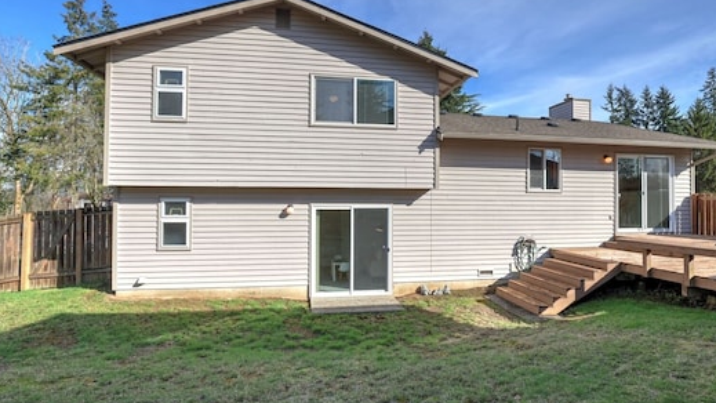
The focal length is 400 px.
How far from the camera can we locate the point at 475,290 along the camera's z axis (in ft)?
31.8

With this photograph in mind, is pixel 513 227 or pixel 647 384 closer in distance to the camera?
pixel 647 384

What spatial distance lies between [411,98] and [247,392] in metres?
7.00

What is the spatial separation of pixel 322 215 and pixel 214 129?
2.88 m

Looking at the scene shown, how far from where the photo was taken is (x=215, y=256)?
864cm

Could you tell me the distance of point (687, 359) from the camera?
13.5 ft

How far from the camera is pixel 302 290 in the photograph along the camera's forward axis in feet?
29.3

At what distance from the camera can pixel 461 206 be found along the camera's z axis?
984 centimetres

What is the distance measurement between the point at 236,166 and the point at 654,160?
431 inches

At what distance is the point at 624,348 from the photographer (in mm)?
4641

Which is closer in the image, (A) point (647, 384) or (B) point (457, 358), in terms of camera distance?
(A) point (647, 384)

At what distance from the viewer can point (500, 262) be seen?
997cm

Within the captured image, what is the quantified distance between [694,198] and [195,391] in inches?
515

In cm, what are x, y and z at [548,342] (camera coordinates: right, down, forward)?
(256, 190, 528)

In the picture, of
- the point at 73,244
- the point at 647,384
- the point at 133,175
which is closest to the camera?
the point at 647,384

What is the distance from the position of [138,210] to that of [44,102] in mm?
17333

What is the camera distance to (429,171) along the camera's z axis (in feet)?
29.6

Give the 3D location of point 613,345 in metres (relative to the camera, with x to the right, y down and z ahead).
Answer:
(3.14, 1.77, 4.80)

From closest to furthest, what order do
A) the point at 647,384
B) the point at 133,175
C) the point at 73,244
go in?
the point at 647,384
the point at 133,175
the point at 73,244

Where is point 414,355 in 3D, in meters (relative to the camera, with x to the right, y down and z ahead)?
(0.76, 2.07, 5.32)

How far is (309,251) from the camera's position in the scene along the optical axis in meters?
8.97

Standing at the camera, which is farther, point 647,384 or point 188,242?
point 188,242

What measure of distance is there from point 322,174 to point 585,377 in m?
6.10
